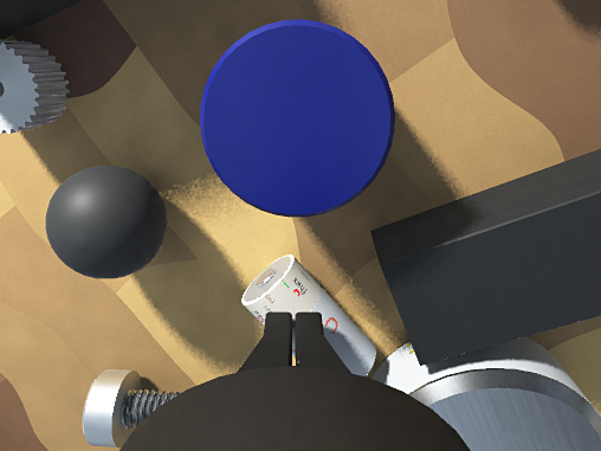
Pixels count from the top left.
Could you estimate how far the battery seen at (309, 297) is from the camera? Reply in plain English. -> Depth: 16 centimetres.
camera distance: the ball seen at (105, 221) less than the cylinder seen at (297, 118)? -> no
From where this photo was taken, how far away is the gear seen at (20, 78)? Reply in plain English. -> Maybe 14 centimetres.
